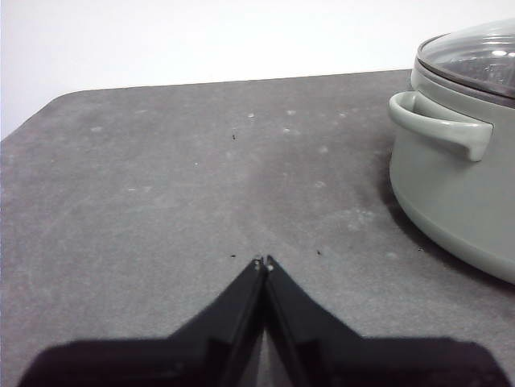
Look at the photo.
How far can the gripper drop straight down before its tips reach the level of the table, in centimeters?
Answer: 11.7 centimetres
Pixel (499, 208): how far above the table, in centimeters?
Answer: 7.1 centimetres
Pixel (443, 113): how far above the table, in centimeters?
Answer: 11.6 centimetres
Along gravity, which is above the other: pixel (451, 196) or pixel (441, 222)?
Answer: pixel (451, 196)
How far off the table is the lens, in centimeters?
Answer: 20.8 centimetres
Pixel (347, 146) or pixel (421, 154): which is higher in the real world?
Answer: pixel (421, 154)
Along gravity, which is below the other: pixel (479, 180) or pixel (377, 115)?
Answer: pixel (377, 115)
